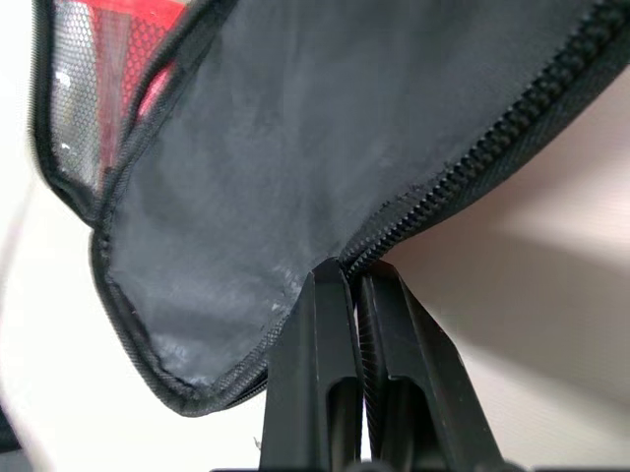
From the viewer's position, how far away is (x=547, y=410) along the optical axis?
88 mm

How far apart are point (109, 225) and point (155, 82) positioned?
0.07 meters

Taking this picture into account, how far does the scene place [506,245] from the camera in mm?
91

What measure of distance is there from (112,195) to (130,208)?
0.02m

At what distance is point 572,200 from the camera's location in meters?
0.09

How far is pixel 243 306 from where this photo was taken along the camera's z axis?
0.396 ft

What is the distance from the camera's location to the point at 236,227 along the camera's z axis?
0.422ft

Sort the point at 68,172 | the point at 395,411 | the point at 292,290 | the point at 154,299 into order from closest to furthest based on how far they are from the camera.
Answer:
the point at 395,411, the point at 292,290, the point at 154,299, the point at 68,172

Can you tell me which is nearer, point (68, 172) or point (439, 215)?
point (439, 215)

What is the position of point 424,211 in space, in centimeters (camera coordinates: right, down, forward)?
(2.2, -0.5, 7.3)

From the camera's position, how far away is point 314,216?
108 mm

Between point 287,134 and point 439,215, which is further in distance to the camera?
point 287,134

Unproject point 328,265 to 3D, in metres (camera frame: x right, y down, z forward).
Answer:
(0.004, 0.006, 0.081)

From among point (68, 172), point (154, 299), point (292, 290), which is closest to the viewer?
point (292, 290)

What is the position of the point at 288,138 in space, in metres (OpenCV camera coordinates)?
(-0.006, -0.029, 0.117)

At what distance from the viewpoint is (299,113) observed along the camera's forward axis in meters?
0.11

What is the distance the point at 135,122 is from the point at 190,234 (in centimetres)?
7.6

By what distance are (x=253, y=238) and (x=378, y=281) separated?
0.06m

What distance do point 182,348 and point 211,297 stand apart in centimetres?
2.2

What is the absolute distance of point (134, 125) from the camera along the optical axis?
18.3 centimetres

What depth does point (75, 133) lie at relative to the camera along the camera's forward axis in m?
0.23

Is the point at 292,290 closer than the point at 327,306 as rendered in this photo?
No

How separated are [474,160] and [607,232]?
0.135 feet
